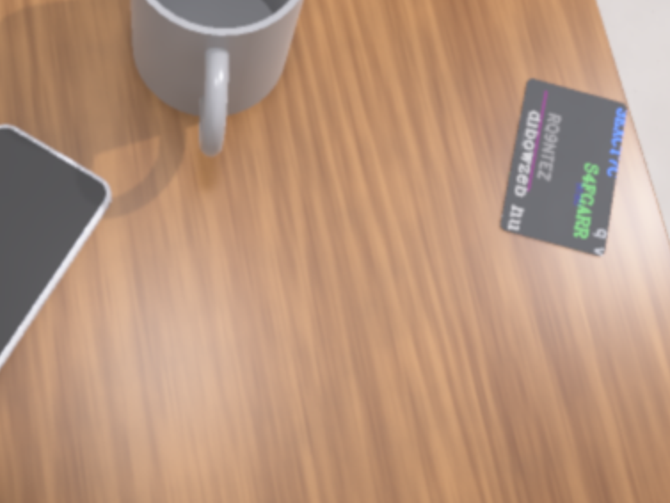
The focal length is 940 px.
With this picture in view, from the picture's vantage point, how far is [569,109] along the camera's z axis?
50.5 centimetres

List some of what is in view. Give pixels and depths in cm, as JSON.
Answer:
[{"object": "card", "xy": [564, 167], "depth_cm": 49.6}]

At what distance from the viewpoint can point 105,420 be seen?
0.421m

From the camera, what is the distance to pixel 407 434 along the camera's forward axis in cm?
44.6

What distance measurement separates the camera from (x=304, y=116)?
1.569 feet

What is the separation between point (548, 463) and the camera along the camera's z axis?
0.455 metres

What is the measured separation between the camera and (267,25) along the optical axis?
1.287ft

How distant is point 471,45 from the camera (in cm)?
50.6
